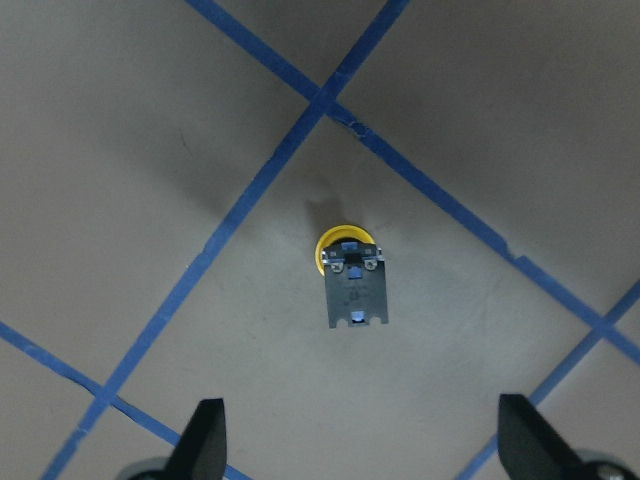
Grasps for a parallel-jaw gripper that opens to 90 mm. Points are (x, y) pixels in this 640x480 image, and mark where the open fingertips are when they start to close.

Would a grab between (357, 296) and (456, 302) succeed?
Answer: No

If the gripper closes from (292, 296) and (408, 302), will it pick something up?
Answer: Yes

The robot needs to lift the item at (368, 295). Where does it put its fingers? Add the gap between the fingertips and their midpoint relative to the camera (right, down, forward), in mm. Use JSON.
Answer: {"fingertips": [[303, 278], [399, 272]], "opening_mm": 52, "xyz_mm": [15, 18, 250]}

